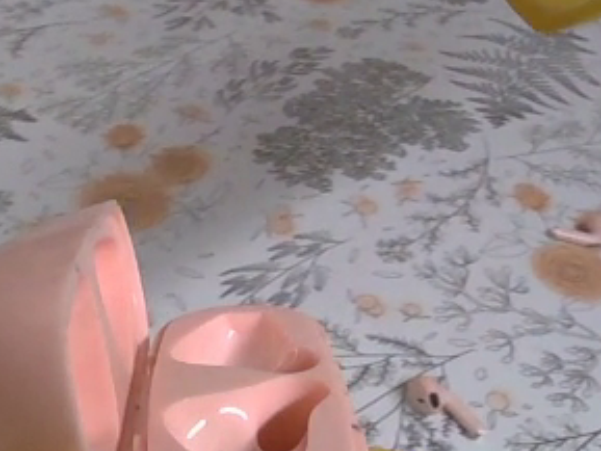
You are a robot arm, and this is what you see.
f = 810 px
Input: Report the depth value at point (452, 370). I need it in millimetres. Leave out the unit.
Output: 343
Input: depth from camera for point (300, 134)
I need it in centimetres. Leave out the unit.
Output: 45.9
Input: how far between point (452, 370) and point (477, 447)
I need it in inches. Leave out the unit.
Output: 1.4
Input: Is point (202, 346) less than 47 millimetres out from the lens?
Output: no
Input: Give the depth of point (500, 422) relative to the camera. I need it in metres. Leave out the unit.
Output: 0.326
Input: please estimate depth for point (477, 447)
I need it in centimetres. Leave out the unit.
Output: 31.6
